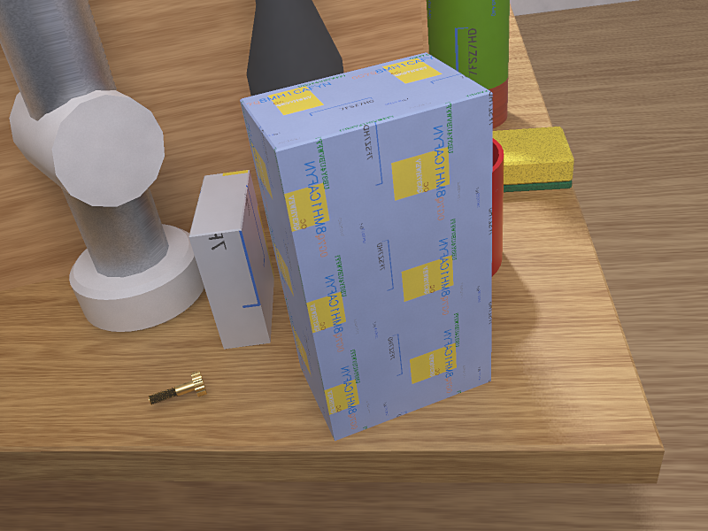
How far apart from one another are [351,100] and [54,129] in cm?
17.7

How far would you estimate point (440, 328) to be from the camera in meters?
0.33

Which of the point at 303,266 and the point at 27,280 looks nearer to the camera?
the point at 303,266

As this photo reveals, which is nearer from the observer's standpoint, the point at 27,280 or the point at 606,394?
the point at 606,394

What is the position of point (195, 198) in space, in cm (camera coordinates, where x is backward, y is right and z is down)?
(-49.8, -11.8, -5.0)

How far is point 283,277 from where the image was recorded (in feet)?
1.12

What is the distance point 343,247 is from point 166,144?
9.33 inches

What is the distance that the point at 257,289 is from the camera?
0.40m

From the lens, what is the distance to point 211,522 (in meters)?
1.02

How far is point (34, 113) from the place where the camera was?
37.2cm

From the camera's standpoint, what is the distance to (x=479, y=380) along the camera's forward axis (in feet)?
1.20

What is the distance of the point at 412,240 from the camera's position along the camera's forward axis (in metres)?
0.30

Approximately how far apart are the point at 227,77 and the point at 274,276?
140 millimetres

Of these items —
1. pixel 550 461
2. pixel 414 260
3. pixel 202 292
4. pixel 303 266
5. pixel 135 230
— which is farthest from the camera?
pixel 202 292

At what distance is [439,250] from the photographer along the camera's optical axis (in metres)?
0.30

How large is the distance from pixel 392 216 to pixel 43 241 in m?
0.31

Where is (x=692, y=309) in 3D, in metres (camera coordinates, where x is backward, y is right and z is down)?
(-1.276, 0.646, 0.084)

